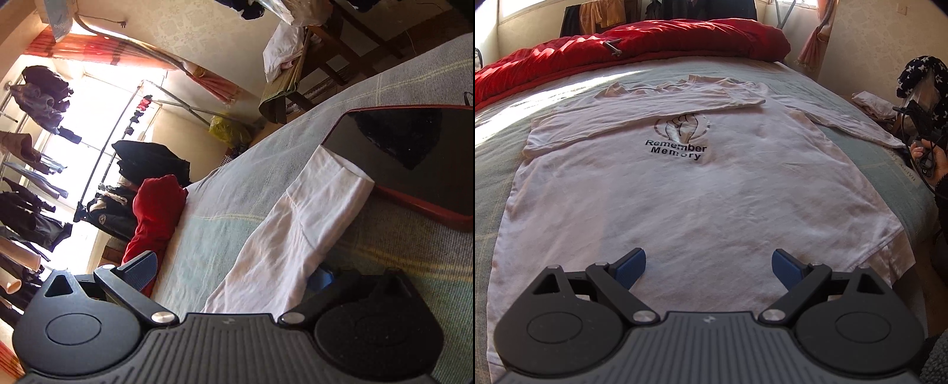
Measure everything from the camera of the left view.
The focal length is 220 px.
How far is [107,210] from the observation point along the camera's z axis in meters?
1.426

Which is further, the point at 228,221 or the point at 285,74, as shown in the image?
the point at 285,74

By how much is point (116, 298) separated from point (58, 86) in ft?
6.079

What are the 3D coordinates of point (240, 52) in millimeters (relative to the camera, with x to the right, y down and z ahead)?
(67, -922, 1116)

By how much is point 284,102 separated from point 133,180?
162.4 centimetres

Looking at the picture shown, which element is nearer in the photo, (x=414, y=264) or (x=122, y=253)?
(x=414, y=264)

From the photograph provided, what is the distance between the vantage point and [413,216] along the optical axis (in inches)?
3.23

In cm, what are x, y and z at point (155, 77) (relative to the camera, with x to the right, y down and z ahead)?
(-67.7, -116.2, 170.9)

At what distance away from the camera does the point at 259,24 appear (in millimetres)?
849

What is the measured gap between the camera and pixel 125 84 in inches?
85.37

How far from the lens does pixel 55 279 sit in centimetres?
6.4

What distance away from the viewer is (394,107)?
4.69 inches

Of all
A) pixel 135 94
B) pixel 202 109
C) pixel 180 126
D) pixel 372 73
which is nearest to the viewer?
pixel 372 73

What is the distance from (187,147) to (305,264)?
2.473 meters

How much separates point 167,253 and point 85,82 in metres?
2.737

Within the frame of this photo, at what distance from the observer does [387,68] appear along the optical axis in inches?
26.08

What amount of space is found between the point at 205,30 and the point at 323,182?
1356mm

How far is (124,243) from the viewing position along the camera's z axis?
1.825m

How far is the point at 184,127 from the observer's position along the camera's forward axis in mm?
2446

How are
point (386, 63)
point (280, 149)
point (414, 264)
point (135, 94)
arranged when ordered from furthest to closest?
point (135, 94) → point (386, 63) → point (280, 149) → point (414, 264)

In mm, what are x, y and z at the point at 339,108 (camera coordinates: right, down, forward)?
(119, -103, 202)

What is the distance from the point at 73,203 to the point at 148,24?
195.2 cm

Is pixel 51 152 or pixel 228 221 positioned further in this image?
pixel 51 152
